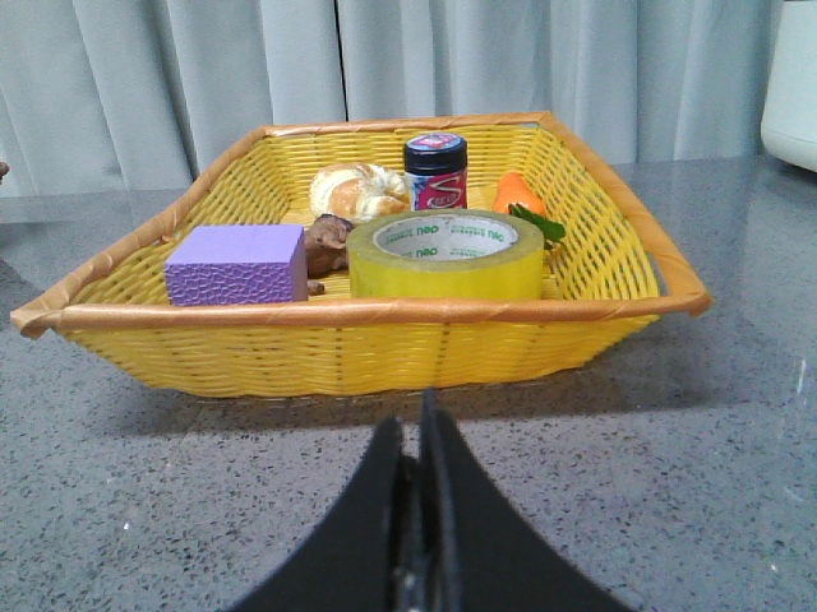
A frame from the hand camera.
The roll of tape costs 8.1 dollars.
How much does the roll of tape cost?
The roll of tape costs 8.1 dollars.

How far is the woven yellow basket located at column 384, row 346 beyond where the jaws currently end, along the gripper axis in centimetres? Digits only.
15.2

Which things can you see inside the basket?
The basket holds a purple block, a roll of tape, a small container with a dark lid, a bread-like item, a brown lumpy item and an orange item with something green by it.

Does the hand's line of travel pass the woven yellow basket located at column 384, row 346 at a distance of 3.1 centimeters or less?
No.

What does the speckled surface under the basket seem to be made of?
It seems to be made of polished stone, such as granite.

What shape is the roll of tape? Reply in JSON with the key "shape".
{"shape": "ring"}

